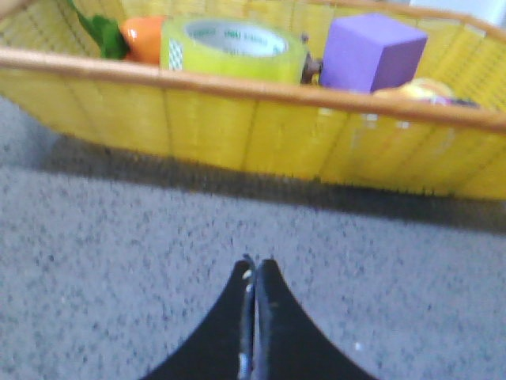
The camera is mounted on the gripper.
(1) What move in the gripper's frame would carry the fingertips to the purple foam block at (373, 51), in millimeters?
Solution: Right 98 mm, up 59 mm, forward 233 mm
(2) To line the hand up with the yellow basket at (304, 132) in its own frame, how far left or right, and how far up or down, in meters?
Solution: Right 0.026 m, up 0.025 m
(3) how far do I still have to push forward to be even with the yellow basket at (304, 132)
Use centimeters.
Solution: Approximately 9.6 cm
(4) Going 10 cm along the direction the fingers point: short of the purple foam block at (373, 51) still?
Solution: Yep
